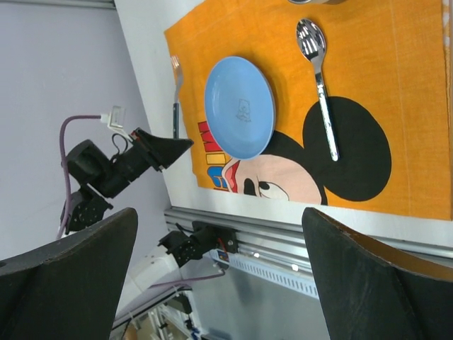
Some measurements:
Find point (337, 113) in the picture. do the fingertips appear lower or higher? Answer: Lower
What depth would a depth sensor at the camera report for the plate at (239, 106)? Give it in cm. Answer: 56.1 cm
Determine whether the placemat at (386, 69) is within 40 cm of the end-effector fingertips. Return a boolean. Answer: True
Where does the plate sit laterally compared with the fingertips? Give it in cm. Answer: Right by 3.2 cm
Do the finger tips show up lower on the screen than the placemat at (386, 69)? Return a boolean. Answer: True
